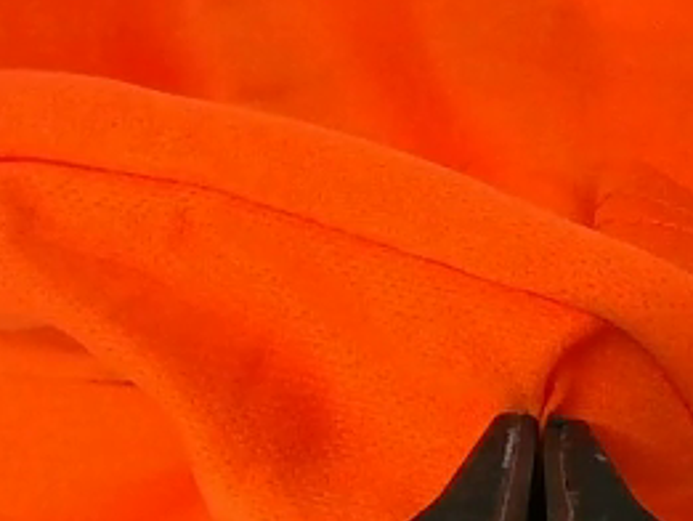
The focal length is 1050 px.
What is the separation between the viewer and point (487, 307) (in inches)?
5.65

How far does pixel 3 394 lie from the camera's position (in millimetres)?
243

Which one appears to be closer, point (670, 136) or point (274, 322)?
point (274, 322)

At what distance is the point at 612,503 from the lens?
10.3 cm

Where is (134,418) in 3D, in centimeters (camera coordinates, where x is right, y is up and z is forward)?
(-4.5, -3.4, 23.6)

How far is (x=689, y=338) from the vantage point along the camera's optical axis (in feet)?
0.454

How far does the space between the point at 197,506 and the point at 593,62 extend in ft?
0.410

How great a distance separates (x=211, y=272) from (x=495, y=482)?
6.4 cm

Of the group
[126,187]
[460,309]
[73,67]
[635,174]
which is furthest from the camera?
[73,67]

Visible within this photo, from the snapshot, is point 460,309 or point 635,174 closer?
point 460,309

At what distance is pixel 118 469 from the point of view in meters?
0.237

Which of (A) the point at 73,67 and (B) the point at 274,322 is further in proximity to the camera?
(A) the point at 73,67

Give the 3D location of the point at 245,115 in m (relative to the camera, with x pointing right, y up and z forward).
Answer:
(-0.014, 0.021, 0.157)

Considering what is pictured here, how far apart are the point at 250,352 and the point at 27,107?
50 mm

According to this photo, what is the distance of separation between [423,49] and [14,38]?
0.088 metres

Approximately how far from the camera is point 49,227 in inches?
6.70

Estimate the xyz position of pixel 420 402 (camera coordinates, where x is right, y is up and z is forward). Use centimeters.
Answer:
(1.1, -2.0, 14.7)

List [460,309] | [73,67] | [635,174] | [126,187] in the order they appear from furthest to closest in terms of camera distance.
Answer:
[73,67]
[635,174]
[126,187]
[460,309]

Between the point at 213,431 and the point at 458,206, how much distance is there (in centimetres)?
4.8

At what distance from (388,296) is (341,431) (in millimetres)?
21

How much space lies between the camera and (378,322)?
0.149 m

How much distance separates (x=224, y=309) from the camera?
160mm

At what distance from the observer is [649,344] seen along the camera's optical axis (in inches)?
5.47
